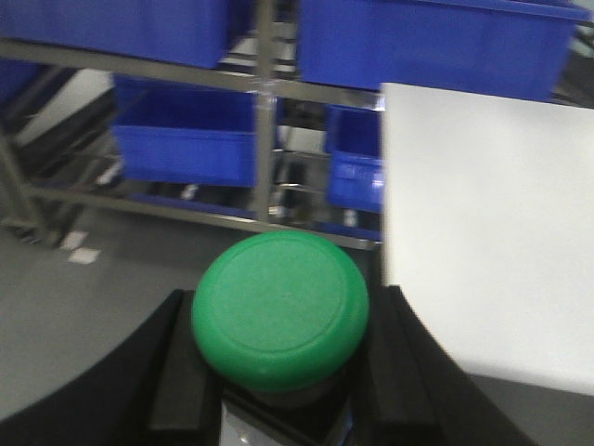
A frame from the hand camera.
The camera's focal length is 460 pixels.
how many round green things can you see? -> just one
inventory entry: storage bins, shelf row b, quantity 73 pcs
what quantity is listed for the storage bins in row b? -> 73 pcs
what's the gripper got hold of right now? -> it seems to be holding something with a round, shiny green top.
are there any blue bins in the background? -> yes, there are blue bins on the rack behind.
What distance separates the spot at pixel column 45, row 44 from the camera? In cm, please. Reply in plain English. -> The spot at pixel column 45, row 44 sits 92.1 centimetres from the camera.
